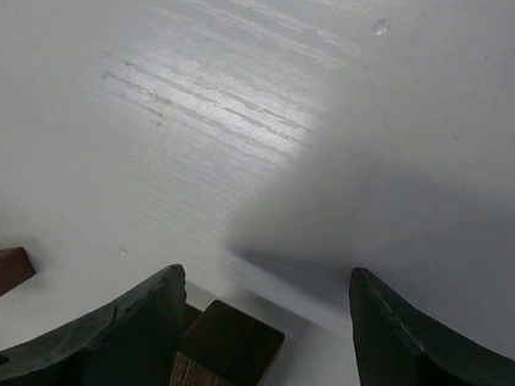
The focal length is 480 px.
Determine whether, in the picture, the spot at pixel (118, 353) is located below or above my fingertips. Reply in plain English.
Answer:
In the picture, the spot at pixel (118, 353) is below the fingertips.
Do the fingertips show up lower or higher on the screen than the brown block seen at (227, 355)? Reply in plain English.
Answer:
In the image, the fingertips appear higher than the brown block seen at (227, 355).
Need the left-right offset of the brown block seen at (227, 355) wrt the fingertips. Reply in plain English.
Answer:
Approximately 0.013 m left.
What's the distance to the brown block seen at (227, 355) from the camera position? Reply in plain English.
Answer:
Around 0.155 m.
